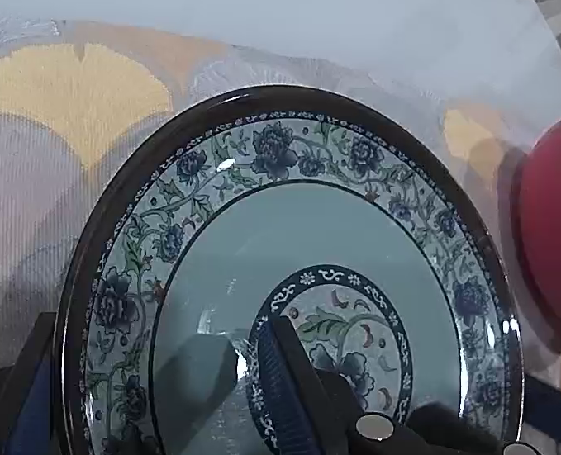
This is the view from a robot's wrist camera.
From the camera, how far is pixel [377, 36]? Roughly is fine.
Maybe 25 centimetres.
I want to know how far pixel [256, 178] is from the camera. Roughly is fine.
The depth is 15 centimetres.
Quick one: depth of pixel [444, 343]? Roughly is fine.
Approximately 18 centimetres.
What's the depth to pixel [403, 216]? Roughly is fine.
Pixel [403, 216] sits about 18 centimetres away.
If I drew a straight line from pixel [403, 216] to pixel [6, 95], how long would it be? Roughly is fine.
I get 14 centimetres.
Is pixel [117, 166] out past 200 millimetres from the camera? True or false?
False
